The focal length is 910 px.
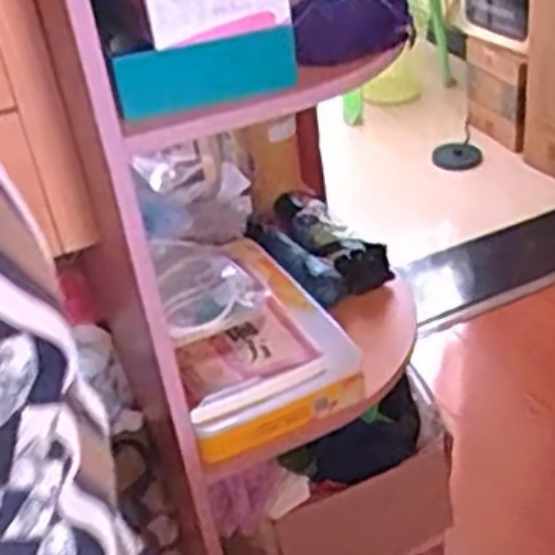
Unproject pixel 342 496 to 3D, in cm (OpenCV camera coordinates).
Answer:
(8.6, 29.0, 119.0)

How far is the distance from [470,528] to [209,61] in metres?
1.186

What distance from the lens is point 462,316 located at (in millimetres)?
1992

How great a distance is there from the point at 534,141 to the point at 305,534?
166.4 cm

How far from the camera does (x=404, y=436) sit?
4.050ft

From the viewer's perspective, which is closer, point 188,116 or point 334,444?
point 188,116

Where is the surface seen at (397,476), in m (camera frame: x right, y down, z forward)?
(0.164, 0.273, 1.223)

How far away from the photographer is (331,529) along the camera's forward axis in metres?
1.184

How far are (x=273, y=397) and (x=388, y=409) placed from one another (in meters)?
0.215

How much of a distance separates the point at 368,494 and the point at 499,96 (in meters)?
1.807

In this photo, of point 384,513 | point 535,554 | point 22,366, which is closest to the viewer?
point 22,366

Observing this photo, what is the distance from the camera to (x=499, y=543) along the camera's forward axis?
5.603ft

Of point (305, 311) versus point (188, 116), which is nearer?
point (188, 116)

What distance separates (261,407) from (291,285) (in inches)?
8.03

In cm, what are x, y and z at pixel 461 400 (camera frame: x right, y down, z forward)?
(38.8, 26.0, 188.2)

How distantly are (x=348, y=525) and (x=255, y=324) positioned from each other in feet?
1.023

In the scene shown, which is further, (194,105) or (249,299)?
(249,299)

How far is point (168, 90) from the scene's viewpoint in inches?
35.11

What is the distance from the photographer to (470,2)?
2.809 meters

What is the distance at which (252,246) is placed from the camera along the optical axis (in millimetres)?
1353

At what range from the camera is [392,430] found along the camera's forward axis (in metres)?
1.215

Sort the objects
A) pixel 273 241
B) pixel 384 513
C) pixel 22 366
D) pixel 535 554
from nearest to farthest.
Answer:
pixel 22 366 < pixel 384 513 < pixel 273 241 < pixel 535 554

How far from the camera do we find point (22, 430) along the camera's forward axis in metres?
0.194
